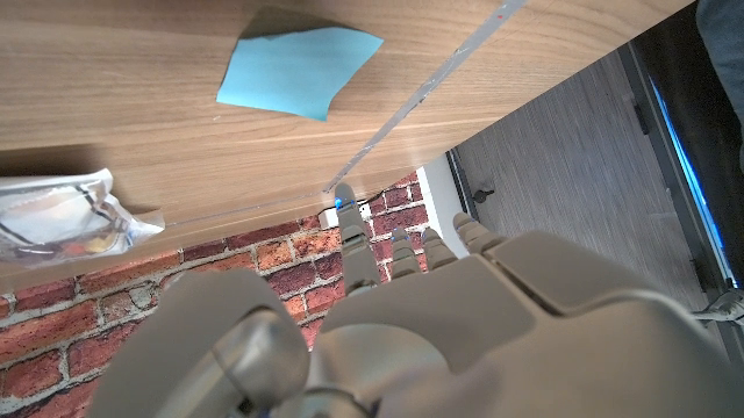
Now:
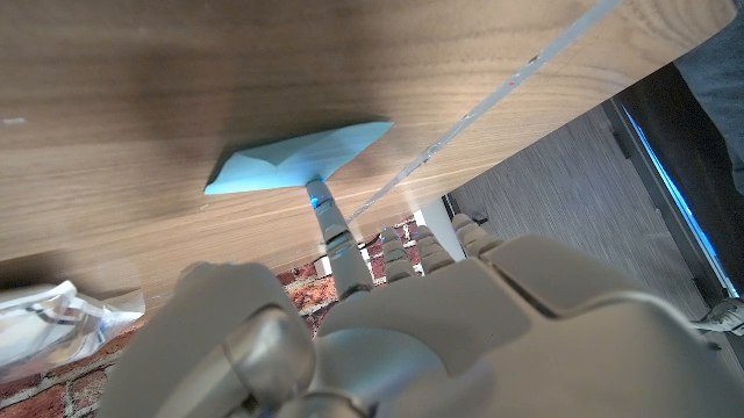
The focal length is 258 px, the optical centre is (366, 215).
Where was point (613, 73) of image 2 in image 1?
[611, 18]
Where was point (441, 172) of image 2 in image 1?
[439, 120]
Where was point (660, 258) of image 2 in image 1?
[663, 238]
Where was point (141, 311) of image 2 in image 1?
[161, 227]
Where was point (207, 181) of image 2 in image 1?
[219, 86]
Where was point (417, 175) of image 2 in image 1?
[415, 120]
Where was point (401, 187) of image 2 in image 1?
[400, 132]
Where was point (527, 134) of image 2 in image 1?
[526, 84]
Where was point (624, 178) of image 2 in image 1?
[639, 155]
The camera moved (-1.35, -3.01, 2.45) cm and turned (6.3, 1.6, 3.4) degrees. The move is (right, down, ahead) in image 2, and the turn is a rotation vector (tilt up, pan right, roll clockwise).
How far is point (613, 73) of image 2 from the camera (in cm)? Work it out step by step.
Match in image 1: (611, 18)
Lens distortion: small, but non-square pixels can throw off triangulation
Depth ≈ 20.6 cm
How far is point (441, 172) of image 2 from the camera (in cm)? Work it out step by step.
Match in image 1: (439, 120)
Lens distortion: small, but non-square pixels can throw off triangulation
Depth ≈ 29.7 cm
